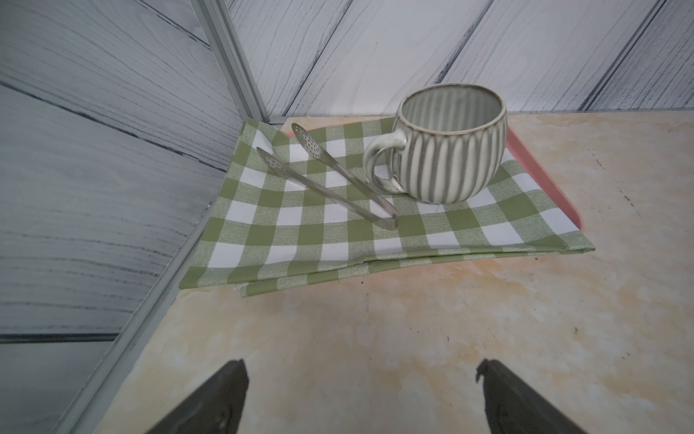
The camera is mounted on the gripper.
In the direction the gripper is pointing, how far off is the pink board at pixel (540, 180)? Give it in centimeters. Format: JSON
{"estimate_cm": 16.9}
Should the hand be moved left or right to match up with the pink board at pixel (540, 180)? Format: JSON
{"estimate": "right"}
